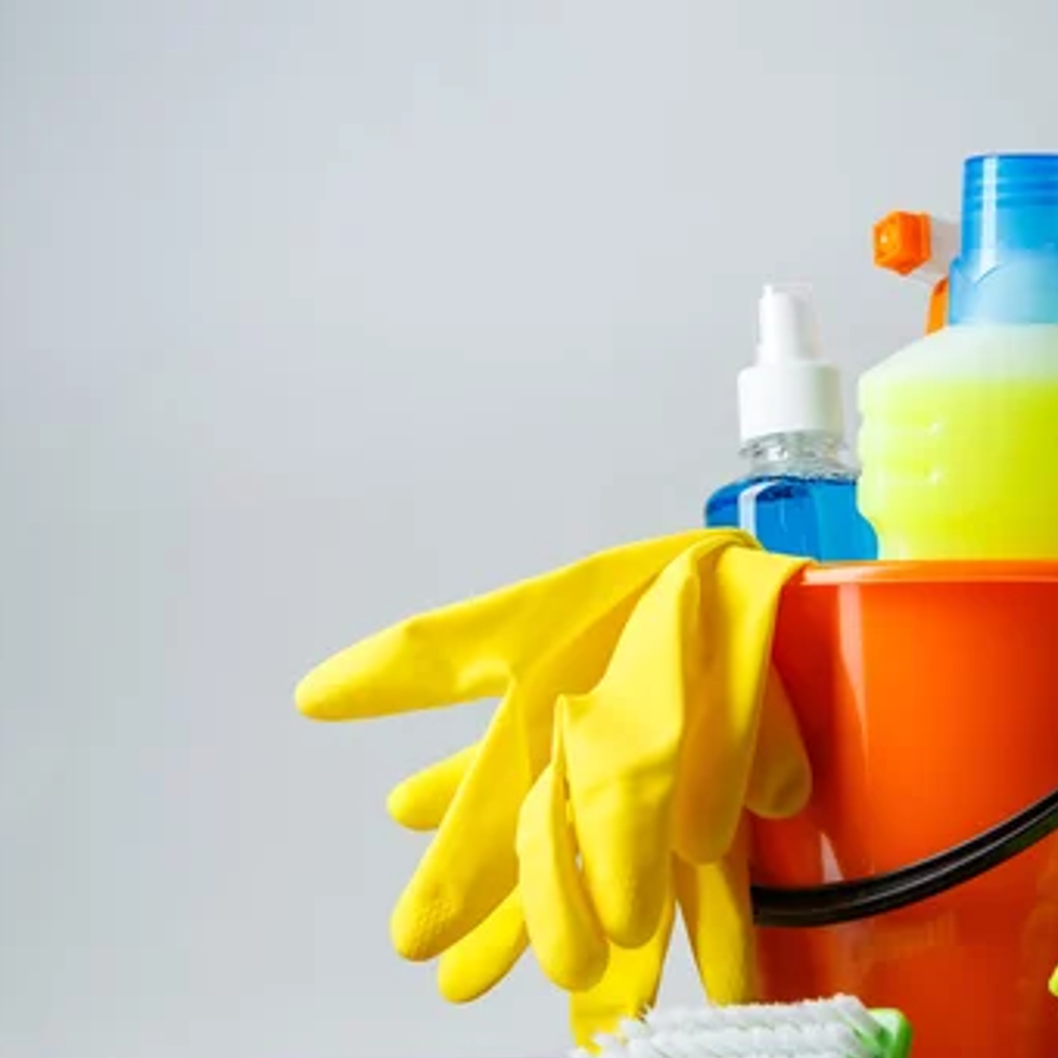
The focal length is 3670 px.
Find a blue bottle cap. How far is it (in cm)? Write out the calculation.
Position in the image: (1025, 244)
Endpoints: (1019, 322), (1031, 157)
Span in the image = sqrt((1031 - 1019)^2 + (322 - 157)^2) = 165 px
Physical span ≈ 5.1 cm
Depth = focal length * physical span / span in the image = 3670 * 5.1 / 165 = 113.4 cm
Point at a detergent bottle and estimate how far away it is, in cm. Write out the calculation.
Position in the image: (1019, 393)
Endpoints: (1003, 558), (1040, 157)
Span in the image = sqrt((1040 - 1003)^2 + (558 - 157)^2) = 403 px
Physical span ≈ 12.4 cm
Depth = focal length * physical span / span in the image = 3670 * 12.4 / 403 = 112.9 cm
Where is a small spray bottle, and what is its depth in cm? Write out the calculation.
Position in the image: (795, 443)
Endpoints: (782, 287), (804, 555)
Span in the image = sqrt((804 - 782)^2 + (555 - 287)^2) = 269 px
Physical span ≈ 9.2 cm
Depth = focal length * physical span / span in the image = 3670 * 9.2 / 269 = 125.5 cm
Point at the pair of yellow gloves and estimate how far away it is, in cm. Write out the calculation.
Position in the image: (589, 767)
Endpoints: (477, 997), (683, 536)
Span in the image = sqrt((683 - 477)^2 + (997 - 536)^2) = 505 px
Physical span ≈ 15.3 cm
Depth = focal length * physical span / span in the image = 3670 * 15.3 / 505 = 111.2 cm
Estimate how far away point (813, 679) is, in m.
1.144
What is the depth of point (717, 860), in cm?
113.6
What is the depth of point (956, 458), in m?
1.126
